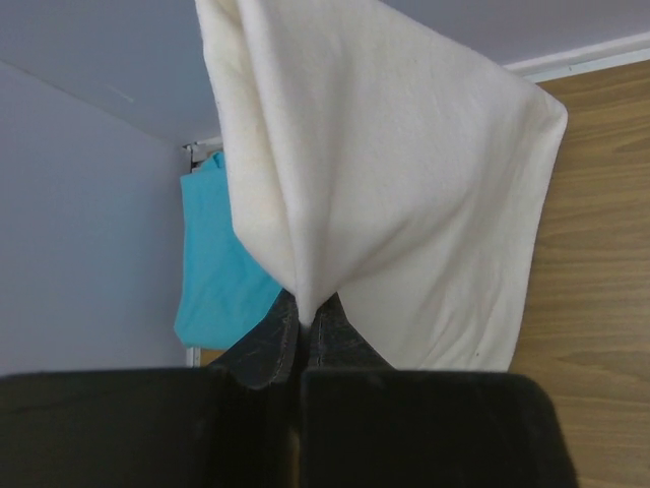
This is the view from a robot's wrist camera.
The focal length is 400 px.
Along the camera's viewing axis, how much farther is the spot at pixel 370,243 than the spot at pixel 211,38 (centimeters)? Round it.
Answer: approx. 3 centimetres
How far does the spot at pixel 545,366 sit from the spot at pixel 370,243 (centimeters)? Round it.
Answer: approx. 25 centimetres
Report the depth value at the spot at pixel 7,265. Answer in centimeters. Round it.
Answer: approx. 33 centimetres
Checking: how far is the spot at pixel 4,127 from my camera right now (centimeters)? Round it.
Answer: approx. 34 centimetres
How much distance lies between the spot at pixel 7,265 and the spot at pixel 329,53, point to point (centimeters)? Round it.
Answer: approx. 35 centimetres
